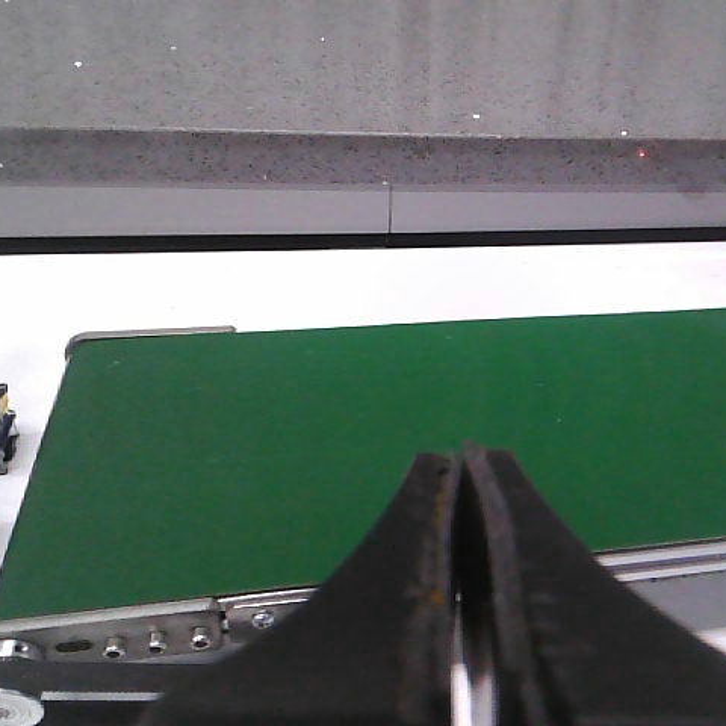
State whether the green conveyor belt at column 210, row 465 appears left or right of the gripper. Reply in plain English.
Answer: Left, no doubt.
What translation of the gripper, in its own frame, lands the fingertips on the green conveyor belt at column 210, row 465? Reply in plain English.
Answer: It's 10.2 cm left, 9.4 cm down and 18.4 cm forward in the gripper's frame.
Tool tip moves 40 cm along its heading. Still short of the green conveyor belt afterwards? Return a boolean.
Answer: false
